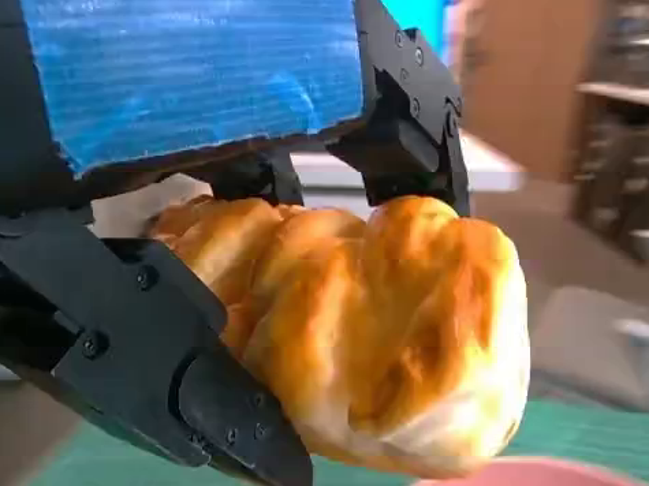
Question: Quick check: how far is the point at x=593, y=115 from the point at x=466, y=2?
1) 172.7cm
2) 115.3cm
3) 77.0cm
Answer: 2)

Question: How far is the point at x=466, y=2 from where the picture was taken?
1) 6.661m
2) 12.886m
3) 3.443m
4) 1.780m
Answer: 3)

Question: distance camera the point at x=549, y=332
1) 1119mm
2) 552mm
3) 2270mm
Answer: 1)

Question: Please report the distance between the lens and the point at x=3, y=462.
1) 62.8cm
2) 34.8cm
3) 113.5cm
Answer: 3)

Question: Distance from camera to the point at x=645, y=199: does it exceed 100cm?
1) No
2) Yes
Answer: 2)

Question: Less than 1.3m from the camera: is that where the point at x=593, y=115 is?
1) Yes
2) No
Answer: 2)

